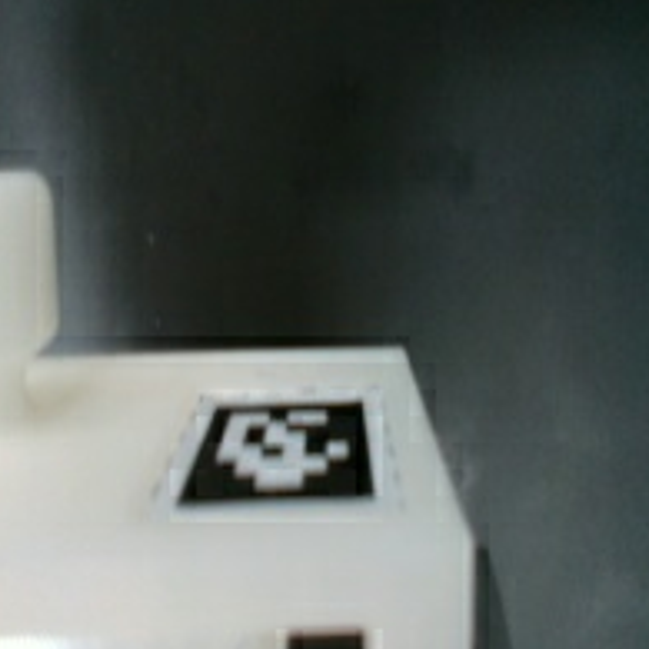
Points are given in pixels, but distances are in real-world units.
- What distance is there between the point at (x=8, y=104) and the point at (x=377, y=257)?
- Just about 3.8 inches.
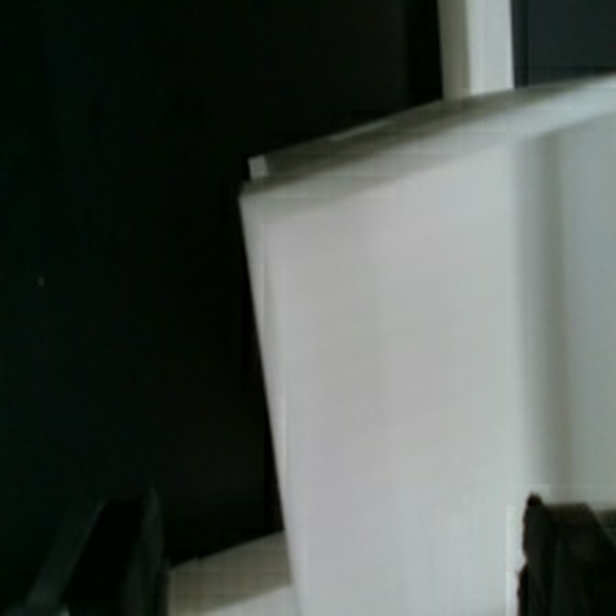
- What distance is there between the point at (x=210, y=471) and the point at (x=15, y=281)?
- Just about 4.2 inches.
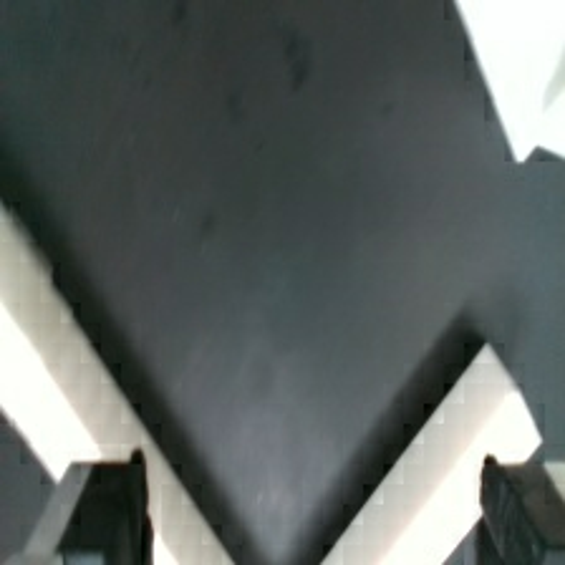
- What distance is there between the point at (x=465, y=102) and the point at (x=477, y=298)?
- Just about 2.3 inches.
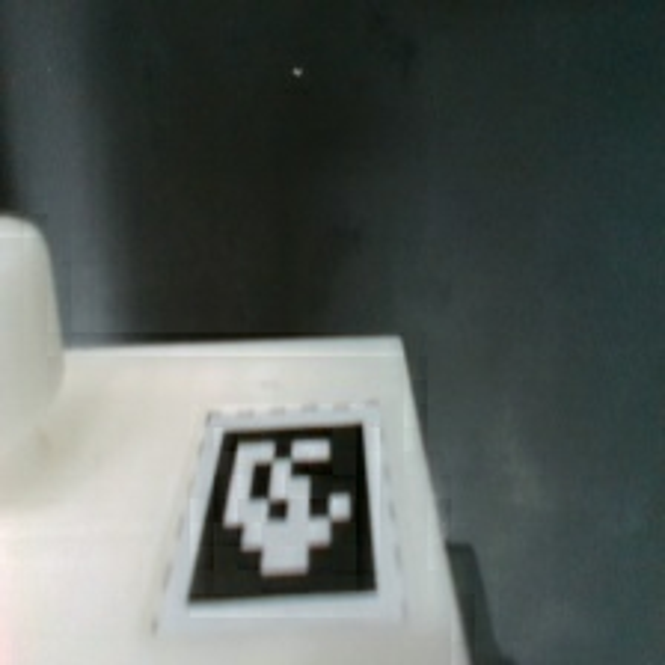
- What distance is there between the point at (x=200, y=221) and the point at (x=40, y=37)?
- Just about 1.8 inches.
